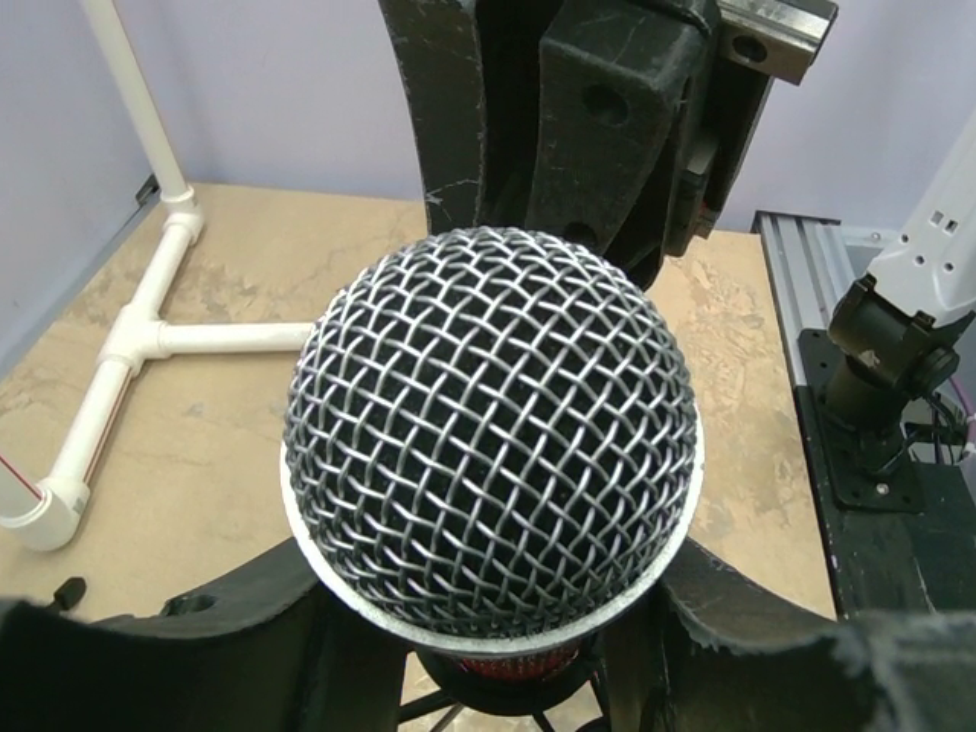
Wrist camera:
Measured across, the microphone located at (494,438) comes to 5.1cm.
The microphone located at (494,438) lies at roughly 6.6cm from the camera.
